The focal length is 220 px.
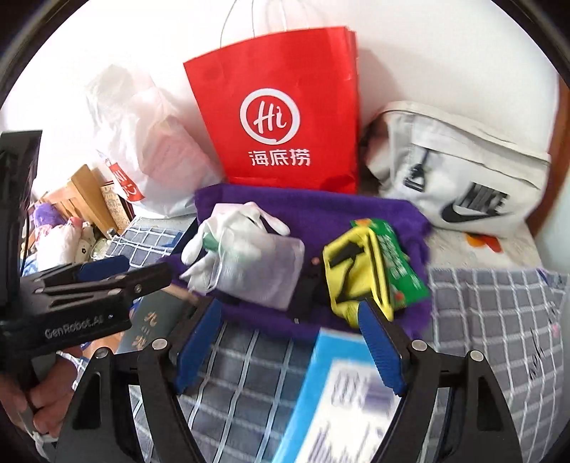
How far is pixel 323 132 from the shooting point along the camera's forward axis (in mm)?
259

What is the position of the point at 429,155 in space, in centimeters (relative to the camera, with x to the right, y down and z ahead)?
(18.7, -11.8, 23.5)

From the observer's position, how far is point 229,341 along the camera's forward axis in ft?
0.760

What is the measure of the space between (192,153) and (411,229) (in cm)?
36.5

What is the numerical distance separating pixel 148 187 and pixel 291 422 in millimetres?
377

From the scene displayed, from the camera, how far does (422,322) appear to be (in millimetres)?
174

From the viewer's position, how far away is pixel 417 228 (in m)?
0.249

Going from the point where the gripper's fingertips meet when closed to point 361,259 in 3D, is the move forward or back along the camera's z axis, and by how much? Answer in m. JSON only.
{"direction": "forward", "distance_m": 0.081}

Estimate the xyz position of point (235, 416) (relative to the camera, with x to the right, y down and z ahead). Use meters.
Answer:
(-0.057, 0.184, 0.172)

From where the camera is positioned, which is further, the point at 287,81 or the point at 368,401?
the point at 287,81

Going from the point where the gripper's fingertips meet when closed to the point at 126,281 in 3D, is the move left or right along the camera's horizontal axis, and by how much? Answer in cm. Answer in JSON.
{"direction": "left", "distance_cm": 9.9}

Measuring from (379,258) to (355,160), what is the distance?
158mm

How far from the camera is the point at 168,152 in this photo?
0.984 feet

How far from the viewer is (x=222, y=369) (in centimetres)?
21.1

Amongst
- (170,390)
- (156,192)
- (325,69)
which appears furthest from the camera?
(156,192)

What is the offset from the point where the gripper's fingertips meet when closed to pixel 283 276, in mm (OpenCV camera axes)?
(-9, 5, 134)

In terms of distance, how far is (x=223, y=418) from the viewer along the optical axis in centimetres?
17.1

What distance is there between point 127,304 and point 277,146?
275 millimetres

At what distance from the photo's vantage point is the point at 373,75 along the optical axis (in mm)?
264

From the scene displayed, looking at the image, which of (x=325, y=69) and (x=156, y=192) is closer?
(x=325, y=69)

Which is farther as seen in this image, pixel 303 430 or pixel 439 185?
pixel 439 185

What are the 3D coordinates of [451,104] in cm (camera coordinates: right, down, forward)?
(28.7, -24.5, 24.9)

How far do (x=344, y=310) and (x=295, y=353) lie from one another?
2.79 inches

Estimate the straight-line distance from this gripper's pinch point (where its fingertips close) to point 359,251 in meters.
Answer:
0.111

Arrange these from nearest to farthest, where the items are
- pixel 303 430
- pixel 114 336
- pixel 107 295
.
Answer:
pixel 107 295, pixel 303 430, pixel 114 336

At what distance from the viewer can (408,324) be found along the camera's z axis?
0.176m

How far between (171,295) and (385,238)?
25.6cm
